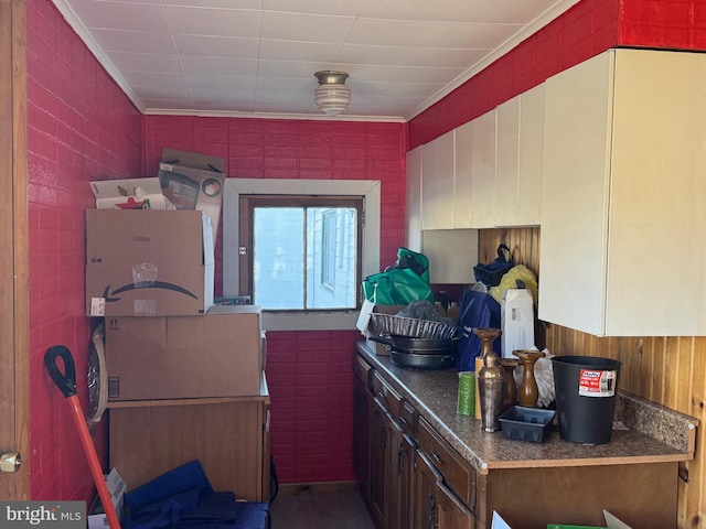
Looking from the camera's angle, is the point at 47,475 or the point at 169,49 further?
the point at 169,49

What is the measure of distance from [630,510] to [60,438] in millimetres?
1885

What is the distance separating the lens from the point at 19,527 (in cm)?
183

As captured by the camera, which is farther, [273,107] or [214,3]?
[273,107]

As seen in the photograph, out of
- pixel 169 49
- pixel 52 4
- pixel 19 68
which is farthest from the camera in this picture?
pixel 169 49

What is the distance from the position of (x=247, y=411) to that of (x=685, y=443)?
5.97 feet

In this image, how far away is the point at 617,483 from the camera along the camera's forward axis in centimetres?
198

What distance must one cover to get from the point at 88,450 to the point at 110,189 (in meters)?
1.06

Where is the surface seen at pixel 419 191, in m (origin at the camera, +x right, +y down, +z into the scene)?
(0.40, -0.44, 3.85)

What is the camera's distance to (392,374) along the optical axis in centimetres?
311

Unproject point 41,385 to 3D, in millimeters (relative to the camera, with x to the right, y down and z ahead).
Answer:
(-970, 376, 2008)

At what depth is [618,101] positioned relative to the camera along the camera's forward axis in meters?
1.84

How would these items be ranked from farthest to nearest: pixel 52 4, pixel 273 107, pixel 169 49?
1. pixel 273 107
2. pixel 169 49
3. pixel 52 4

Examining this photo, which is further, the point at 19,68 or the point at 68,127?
the point at 68,127

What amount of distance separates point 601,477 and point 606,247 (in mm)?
713

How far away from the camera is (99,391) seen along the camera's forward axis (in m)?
2.60

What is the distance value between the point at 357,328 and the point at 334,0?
89.0 inches

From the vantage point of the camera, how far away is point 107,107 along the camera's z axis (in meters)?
2.96

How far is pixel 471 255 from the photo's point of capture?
3773 mm

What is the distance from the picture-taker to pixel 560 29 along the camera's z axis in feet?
7.41

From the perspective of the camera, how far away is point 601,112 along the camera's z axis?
1.87 metres

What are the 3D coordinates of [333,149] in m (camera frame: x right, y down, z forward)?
(-0.13, -0.75, 4.20)

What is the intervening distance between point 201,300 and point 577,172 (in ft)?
5.12
